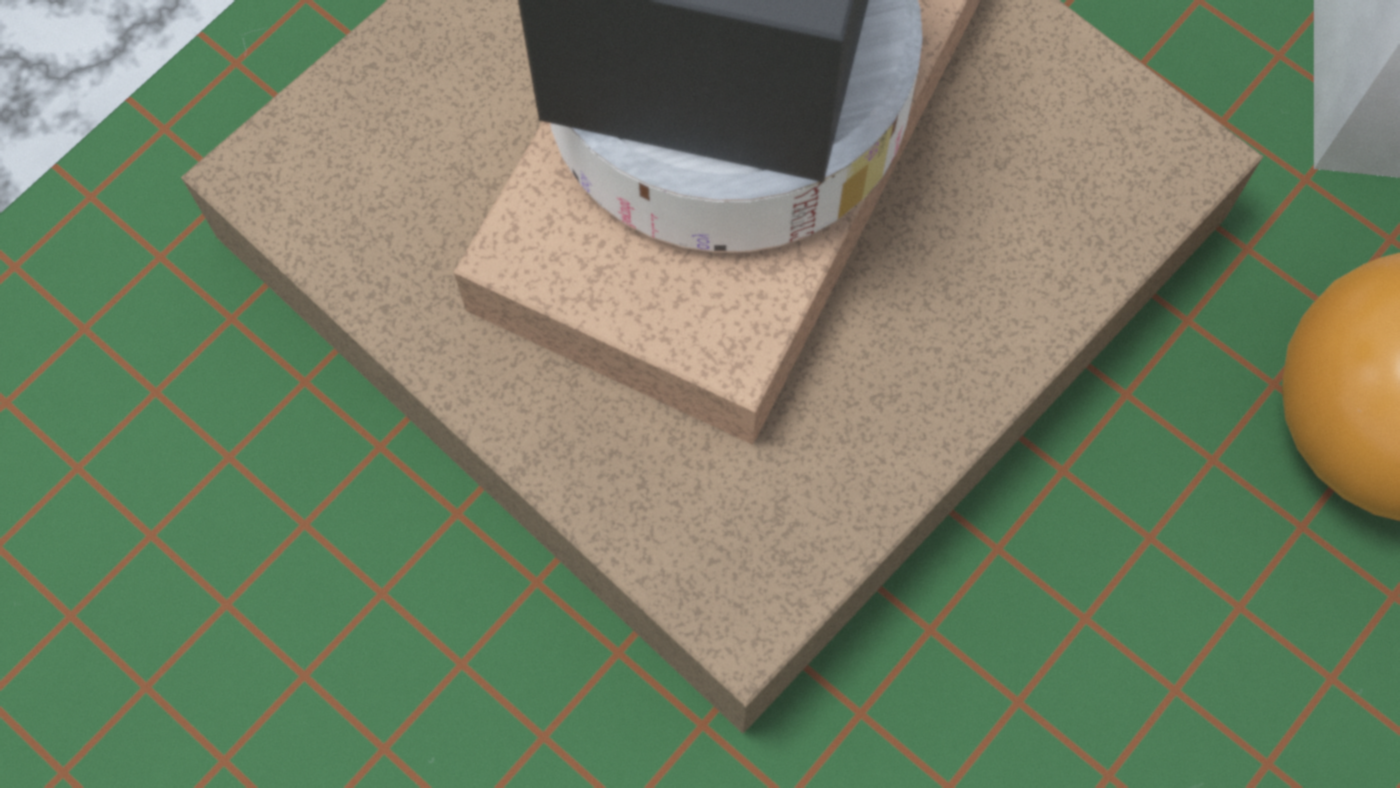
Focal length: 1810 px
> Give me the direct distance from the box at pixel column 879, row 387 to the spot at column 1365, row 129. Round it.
15 centimetres
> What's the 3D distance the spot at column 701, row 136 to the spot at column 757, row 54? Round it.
4 centimetres
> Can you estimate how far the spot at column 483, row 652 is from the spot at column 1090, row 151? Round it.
19 centimetres
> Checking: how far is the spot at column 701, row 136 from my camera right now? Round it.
37 centimetres
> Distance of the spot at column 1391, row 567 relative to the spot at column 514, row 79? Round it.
25 centimetres
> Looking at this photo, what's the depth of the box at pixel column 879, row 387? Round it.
43 centimetres
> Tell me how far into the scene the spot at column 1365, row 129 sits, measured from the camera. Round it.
47 centimetres
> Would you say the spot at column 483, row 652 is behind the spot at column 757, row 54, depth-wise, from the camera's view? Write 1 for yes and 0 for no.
1
